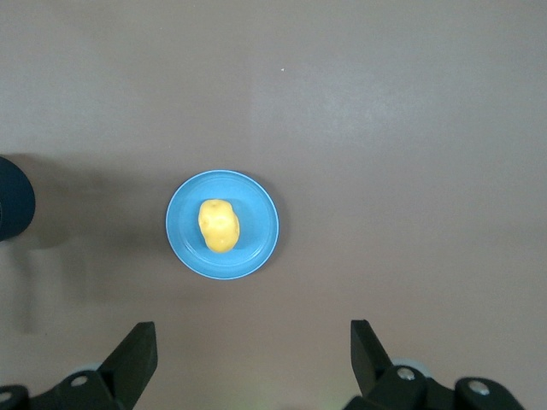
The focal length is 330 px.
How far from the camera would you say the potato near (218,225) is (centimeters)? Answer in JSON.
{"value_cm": 53.9}
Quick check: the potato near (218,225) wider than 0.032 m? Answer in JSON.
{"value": true}
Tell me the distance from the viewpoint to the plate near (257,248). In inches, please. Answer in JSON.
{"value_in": 23.6}
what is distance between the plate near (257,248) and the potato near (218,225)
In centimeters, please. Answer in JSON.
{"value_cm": 9.6}
